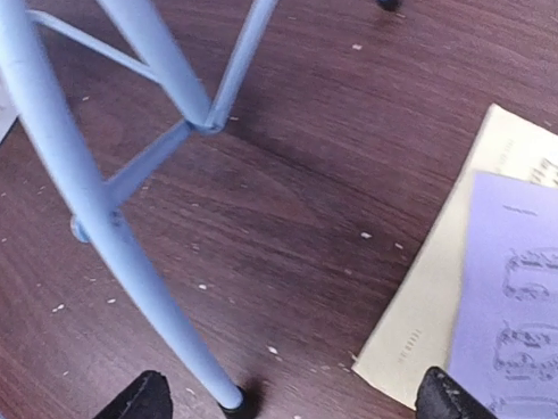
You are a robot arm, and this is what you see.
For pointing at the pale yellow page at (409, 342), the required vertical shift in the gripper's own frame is down.
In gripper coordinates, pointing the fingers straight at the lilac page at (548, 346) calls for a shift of 15.9 cm right and 7.7 cm down.
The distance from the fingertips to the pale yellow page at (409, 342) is 13.8 cm.
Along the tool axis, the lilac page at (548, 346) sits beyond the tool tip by 6.7 cm.
